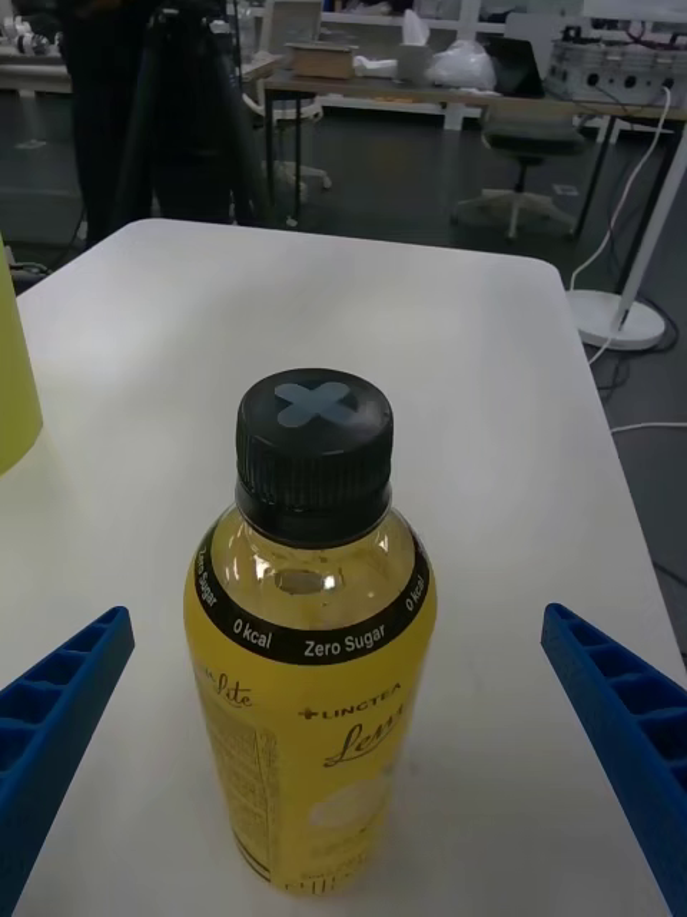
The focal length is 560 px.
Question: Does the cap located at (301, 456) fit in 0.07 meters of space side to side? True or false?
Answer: True

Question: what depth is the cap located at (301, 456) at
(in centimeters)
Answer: That's 10 centimeters.

